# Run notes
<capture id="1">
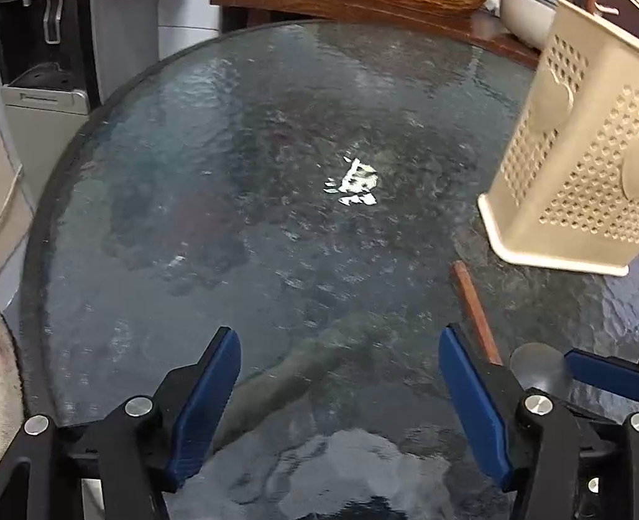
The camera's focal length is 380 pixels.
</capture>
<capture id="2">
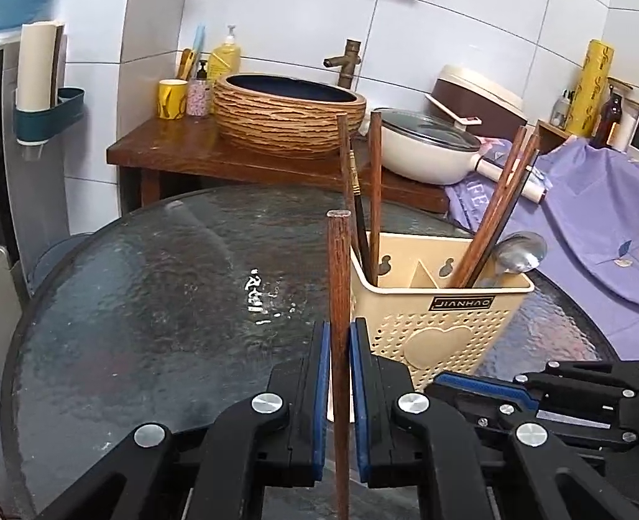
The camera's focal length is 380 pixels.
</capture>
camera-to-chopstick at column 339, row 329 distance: 4.7 inches
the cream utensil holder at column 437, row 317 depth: 9.8 inches
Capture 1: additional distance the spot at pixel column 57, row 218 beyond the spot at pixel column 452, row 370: 3.8 inches
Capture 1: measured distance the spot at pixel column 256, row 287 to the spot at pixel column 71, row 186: 6.0 inches
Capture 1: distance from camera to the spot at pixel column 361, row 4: 23.8 inches
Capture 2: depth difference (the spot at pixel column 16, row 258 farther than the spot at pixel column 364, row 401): 22.6 inches
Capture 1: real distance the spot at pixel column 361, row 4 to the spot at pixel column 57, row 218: 26.0 inches
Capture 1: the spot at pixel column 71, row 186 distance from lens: 8.6 inches
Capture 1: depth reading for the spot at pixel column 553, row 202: 7.3 inches
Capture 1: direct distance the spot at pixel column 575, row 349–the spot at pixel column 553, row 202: 3.3 inches
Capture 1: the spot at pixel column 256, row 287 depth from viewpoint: 7.6 inches
